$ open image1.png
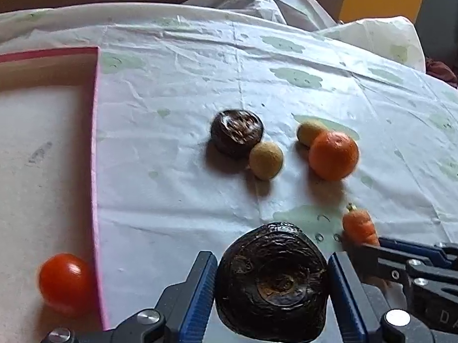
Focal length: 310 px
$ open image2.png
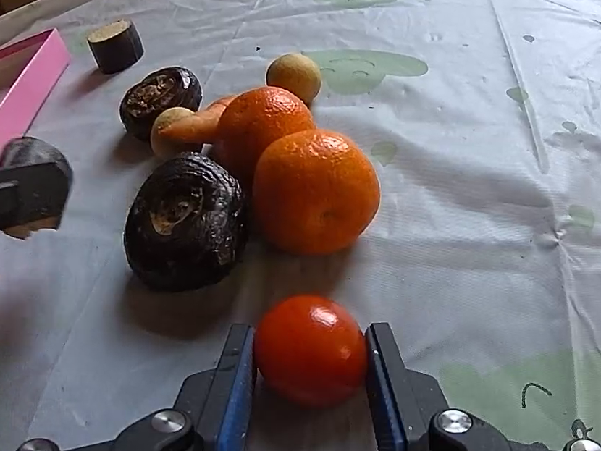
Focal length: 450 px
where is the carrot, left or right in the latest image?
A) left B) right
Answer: A
